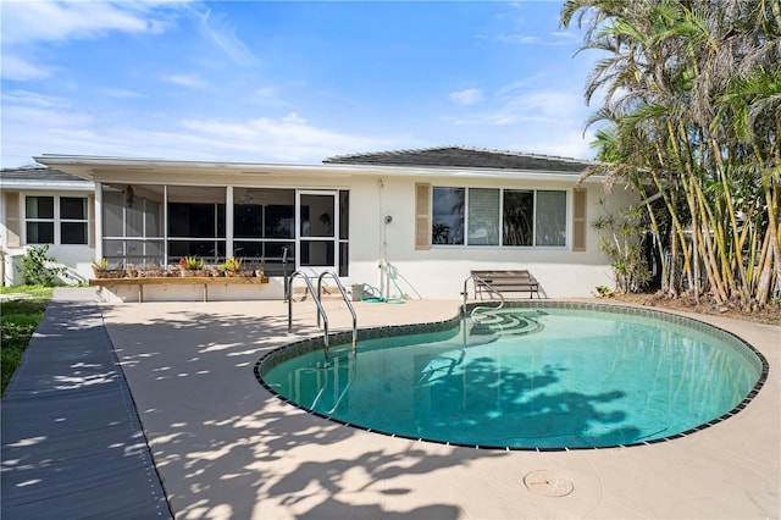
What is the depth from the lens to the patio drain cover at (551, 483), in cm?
272.1
